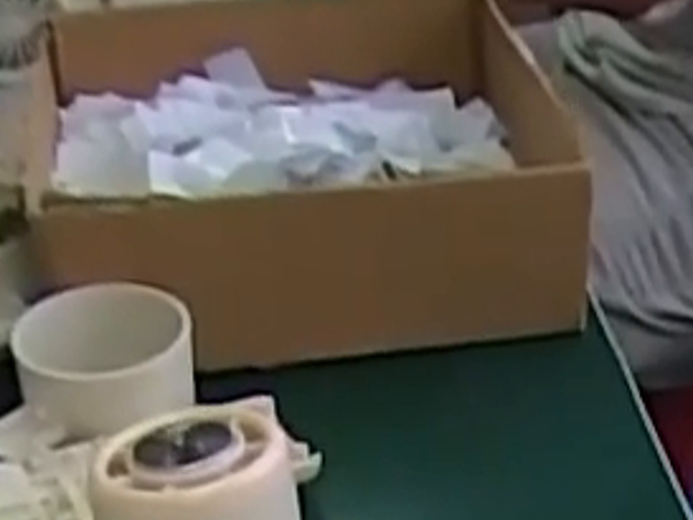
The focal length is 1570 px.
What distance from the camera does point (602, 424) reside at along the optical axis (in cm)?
55.5

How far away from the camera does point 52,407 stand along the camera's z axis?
514 mm

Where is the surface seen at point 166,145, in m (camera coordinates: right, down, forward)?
(-0.071, -0.045, 0.638)

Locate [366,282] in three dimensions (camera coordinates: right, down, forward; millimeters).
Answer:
(7, 8, 560)

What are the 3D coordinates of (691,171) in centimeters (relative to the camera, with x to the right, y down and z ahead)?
(22.5, -5.8, 101.0)

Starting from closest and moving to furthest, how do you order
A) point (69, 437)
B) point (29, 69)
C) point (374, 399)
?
point (69, 437)
point (374, 399)
point (29, 69)

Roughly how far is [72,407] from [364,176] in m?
0.173

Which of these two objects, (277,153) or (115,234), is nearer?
(115,234)

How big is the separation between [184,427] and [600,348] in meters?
0.201

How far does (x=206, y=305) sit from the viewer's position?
561 mm

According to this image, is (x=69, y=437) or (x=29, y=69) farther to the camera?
(x=29, y=69)

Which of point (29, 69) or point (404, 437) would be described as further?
point (29, 69)

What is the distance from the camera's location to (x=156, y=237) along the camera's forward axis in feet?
1.780

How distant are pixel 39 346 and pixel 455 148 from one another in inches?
8.48

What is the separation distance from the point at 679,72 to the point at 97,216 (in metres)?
0.608

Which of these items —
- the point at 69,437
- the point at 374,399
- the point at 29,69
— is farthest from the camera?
the point at 29,69

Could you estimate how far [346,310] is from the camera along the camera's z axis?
0.568 metres

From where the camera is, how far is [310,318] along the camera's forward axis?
1.865 ft

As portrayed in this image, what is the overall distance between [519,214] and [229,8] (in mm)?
222

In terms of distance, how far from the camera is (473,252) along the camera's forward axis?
0.565m

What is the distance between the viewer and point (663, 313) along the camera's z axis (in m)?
1.009

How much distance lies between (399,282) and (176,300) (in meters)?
0.079

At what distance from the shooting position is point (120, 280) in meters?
0.550
